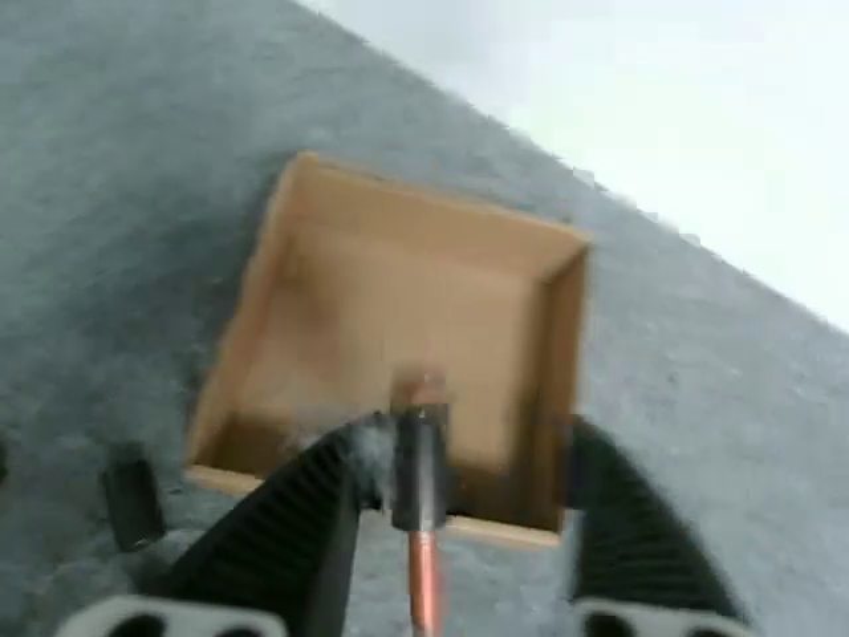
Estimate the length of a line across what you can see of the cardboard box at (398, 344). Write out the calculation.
Real size ~ 16.1 cm
Edge pixels: (234, 316), (576, 376)
Size in pixels = sqrt((576 - 234)**2 + (376 - 316)**2) = 347 px
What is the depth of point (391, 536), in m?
0.279
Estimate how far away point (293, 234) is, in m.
0.323
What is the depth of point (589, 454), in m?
0.111
